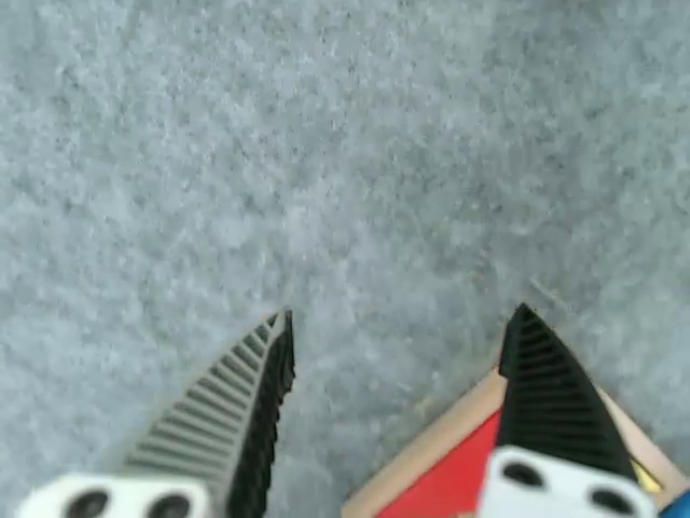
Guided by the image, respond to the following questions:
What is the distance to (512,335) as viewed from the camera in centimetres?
11.3

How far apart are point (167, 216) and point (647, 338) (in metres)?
0.207

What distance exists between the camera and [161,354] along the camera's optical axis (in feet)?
0.616

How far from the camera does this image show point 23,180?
163 mm

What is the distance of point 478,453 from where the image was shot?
0.211 m

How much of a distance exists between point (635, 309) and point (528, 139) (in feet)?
0.300

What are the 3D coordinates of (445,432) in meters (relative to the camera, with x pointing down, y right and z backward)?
(0.072, 0.043, -0.206)

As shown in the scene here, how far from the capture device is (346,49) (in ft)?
0.533

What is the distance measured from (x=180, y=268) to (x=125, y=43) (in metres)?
0.076

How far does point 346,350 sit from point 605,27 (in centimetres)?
15.1

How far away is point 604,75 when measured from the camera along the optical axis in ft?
0.577

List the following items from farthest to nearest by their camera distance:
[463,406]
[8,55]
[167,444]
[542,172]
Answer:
1. [463,406]
2. [542,172]
3. [8,55]
4. [167,444]

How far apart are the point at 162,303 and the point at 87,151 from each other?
5.8 cm

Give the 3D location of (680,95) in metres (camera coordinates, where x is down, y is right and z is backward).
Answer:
(-0.062, 0.126, -0.182)

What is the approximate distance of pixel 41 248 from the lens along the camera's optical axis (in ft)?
0.560

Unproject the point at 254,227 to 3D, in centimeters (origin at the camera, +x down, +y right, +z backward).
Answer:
(-1.2, -3.2, -17.7)

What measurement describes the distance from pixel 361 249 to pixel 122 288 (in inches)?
3.50

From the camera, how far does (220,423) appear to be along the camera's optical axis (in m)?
0.087

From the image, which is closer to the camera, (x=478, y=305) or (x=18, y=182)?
(x=18, y=182)

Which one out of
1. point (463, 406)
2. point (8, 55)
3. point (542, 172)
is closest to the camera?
point (8, 55)

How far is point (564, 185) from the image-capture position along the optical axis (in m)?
0.188

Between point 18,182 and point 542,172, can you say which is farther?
point 542,172

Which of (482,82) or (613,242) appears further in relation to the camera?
(613,242)
